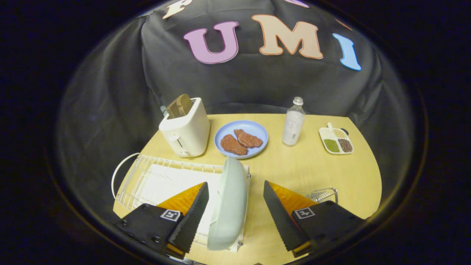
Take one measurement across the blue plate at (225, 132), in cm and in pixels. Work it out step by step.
Physical span ≈ 20.4 cm
Opposite edges: (214, 139), (268, 139)
Span in the image = 268 - 214 = 54 px
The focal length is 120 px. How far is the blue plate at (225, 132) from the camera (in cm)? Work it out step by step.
Depth = focal length · physical span / span in the image = 120 · 20.4 / 54 = 45.3 cm
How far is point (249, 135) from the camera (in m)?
0.463
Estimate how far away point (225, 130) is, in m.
0.508
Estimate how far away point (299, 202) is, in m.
0.084
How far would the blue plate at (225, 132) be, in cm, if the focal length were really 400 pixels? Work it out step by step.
Depth = focal length · physical span / span in the image = 400 · 20.4 / 54 = 151.1 cm
